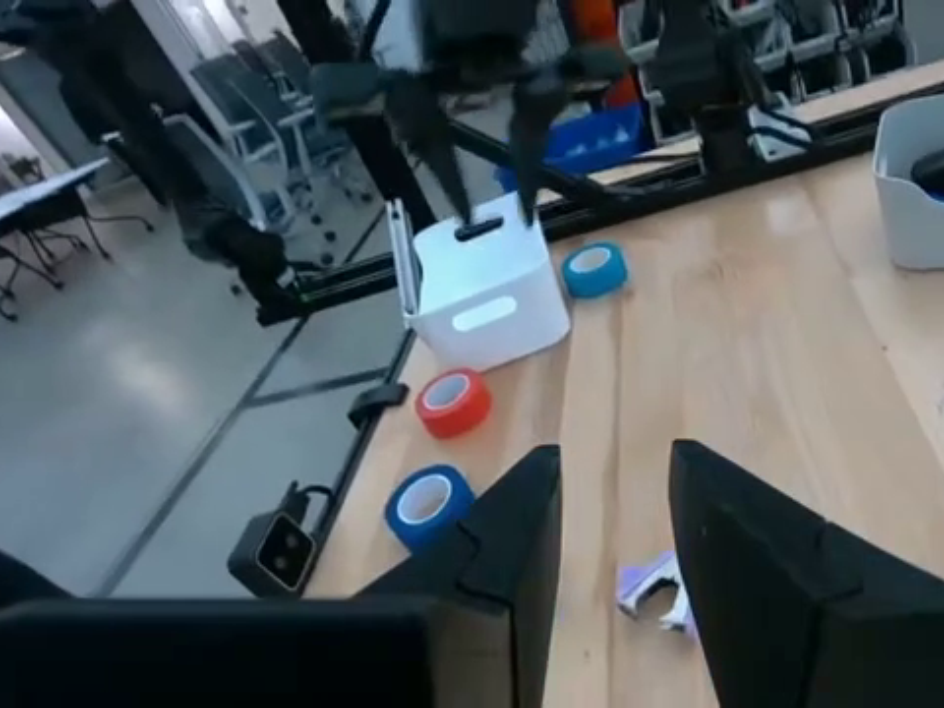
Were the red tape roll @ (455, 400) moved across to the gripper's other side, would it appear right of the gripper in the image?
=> yes
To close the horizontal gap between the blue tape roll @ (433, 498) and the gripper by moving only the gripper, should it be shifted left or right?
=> left
